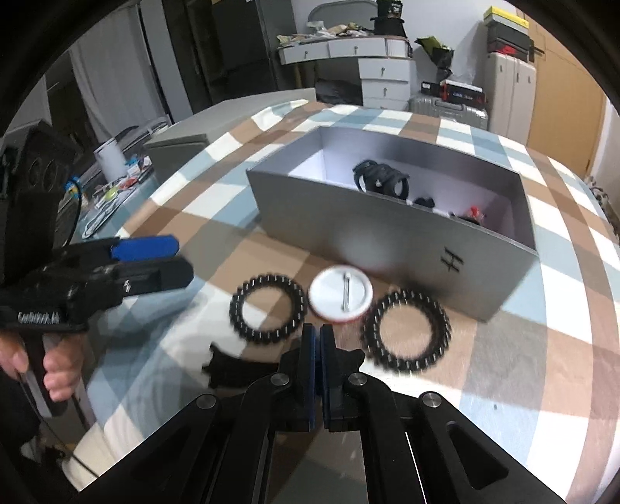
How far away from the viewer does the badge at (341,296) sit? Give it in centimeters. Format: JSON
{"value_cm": 14.9}
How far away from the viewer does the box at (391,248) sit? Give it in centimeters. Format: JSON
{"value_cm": 12.9}
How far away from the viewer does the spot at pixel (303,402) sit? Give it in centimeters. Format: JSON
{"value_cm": 7.0}
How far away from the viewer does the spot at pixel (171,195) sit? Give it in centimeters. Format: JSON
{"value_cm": 29.8}
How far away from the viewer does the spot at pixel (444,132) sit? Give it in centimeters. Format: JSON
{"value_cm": 33.0}
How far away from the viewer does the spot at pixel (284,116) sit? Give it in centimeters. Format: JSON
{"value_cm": 43.9}
